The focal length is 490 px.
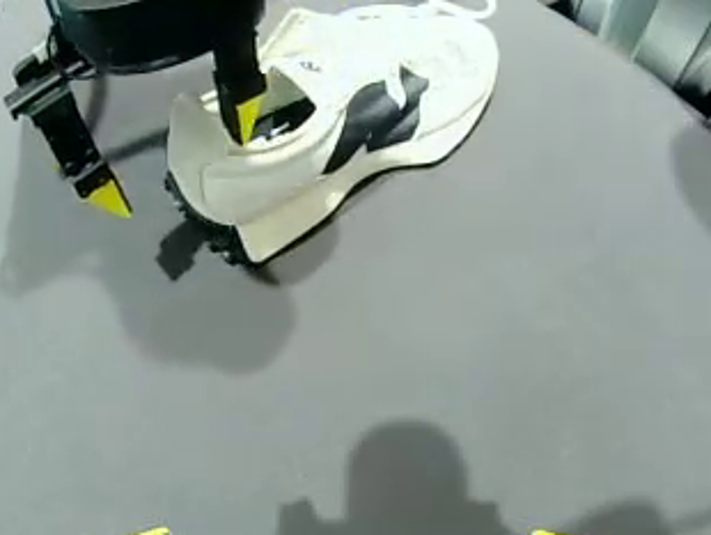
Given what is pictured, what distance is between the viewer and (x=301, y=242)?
0.342 metres

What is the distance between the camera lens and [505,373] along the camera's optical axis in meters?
0.293

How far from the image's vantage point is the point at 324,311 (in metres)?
0.317

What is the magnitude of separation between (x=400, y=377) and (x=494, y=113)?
0.248m

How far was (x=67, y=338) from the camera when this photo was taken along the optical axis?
31.6 centimetres

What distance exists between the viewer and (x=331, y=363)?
30.0 centimetres

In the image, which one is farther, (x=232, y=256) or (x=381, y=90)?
(x=232, y=256)

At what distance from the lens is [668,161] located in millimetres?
378

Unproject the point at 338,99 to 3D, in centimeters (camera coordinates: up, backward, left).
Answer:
(10.2, -28.2, 1.1)

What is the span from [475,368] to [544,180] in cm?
16.9

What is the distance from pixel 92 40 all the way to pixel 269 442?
23.7 centimetres

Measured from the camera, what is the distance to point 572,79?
1.397 feet

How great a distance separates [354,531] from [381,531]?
0.016m

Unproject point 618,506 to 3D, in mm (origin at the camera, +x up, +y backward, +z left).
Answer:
(-144, -247, -168)

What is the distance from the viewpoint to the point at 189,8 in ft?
0.442

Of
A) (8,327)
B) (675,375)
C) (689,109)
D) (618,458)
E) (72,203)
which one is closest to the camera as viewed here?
(618,458)

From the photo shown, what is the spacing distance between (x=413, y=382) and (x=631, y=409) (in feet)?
0.496

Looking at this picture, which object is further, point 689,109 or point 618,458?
point 689,109

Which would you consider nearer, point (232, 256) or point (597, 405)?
point (597, 405)

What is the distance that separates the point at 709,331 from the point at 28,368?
0.525 metres

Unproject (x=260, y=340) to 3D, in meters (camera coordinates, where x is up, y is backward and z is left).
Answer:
(-0.046, -0.309, 0.062)

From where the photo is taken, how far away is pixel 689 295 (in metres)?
0.316

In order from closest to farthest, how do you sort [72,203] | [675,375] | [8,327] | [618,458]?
[618,458] → [675,375] → [8,327] → [72,203]
